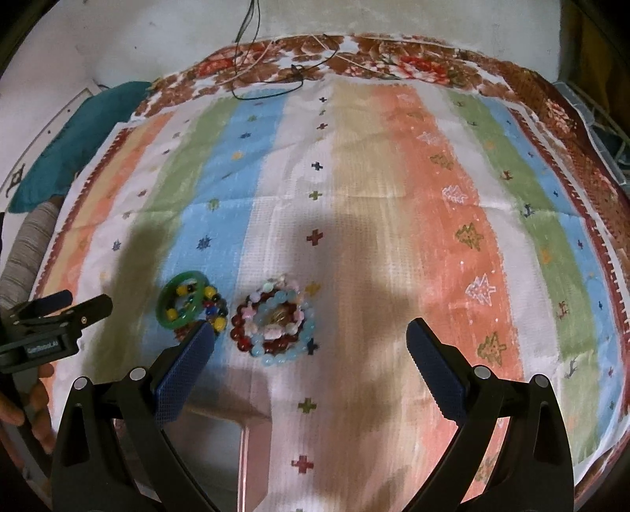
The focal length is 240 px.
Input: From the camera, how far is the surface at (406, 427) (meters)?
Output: 0.162m
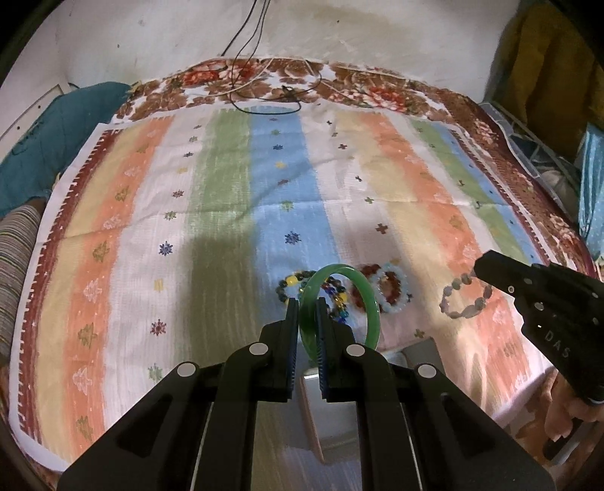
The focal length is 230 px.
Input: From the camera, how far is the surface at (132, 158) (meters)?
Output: 0.393m
